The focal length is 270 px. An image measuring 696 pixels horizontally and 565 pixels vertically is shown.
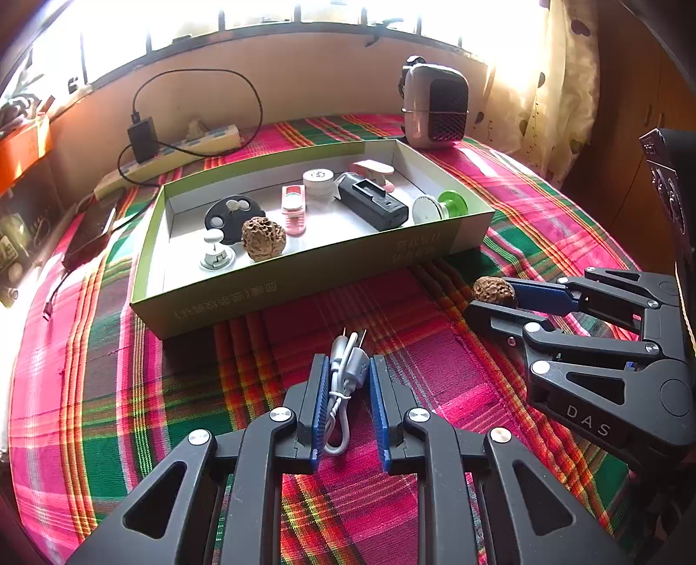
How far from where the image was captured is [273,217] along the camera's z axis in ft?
0.674

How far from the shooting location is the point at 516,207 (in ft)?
0.807

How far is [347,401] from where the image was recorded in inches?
4.38

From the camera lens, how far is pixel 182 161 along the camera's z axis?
30.3 centimetres

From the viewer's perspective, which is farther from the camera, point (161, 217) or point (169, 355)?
point (161, 217)

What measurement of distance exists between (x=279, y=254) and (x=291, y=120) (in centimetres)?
43.0

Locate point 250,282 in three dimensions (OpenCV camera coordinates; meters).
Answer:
(-0.049, -0.007, 0.129)

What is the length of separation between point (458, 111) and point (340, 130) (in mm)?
196

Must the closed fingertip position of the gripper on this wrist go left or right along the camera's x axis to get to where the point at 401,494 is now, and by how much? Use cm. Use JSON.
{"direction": "right", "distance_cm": 2.3}

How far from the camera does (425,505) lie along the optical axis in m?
0.047

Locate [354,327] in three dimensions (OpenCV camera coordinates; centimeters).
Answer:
(0.4, 1.8, 14.4)

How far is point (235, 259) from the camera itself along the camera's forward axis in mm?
162

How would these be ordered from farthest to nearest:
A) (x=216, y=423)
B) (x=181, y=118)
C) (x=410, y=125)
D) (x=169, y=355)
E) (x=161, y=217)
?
1. (x=181, y=118)
2. (x=410, y=125)
3. (x=161, y=217)
4. (x=169, y=355)
5. (x=216, y=423)

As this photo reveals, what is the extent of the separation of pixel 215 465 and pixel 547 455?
15.3cm

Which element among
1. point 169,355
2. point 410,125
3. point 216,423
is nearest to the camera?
point 216,423

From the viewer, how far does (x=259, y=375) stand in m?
0.124

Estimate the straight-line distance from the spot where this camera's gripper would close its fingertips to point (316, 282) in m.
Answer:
0.049

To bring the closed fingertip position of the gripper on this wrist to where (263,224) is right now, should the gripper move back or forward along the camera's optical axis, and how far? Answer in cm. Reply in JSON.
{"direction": "forward", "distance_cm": 2.6}

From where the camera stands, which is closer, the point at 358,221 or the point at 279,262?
the point at 279,262

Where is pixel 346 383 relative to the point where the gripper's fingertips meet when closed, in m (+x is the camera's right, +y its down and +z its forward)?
(0.000, 0.004, -0.019)

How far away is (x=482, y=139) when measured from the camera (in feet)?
2.074

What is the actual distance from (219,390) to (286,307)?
0.060 m

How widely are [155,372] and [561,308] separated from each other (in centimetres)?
23.4

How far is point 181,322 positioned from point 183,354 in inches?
0.71

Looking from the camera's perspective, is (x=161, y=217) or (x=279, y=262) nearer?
(x=279, y=262)

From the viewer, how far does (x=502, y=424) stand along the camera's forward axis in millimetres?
108

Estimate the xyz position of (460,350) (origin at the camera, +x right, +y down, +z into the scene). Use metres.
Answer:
(0.062, 0.031, 0.137)
